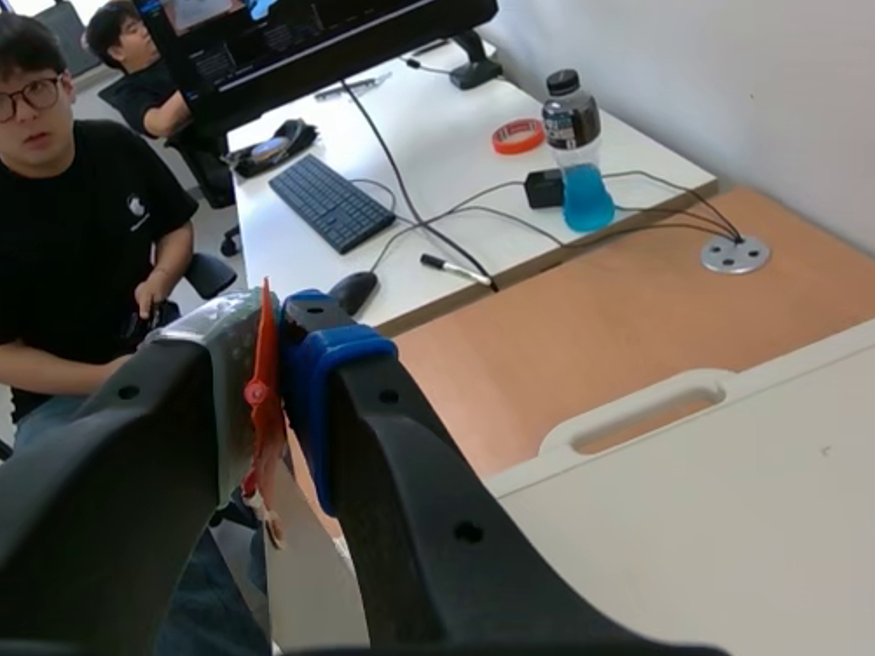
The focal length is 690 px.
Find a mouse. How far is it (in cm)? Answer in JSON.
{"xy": [353, 288], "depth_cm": 102.3}
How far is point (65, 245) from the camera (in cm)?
124.1
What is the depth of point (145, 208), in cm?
138.8
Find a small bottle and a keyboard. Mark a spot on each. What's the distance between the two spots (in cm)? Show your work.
Small bottle: pixel (570, 114), depth ≈ 85.5 cm
Keyboard: pixel (322, 196), depth ≈ 130.6 cm
Gap in the image plane ≈ 32.8 cm
Depth gap = 130.6 − 85.5 = 45.1 cm
Straight-line distance = √(gap in the image plane² + depth gap²) = √(32.8² + 45.1²) = 55.8 cm
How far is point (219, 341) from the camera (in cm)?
10.9
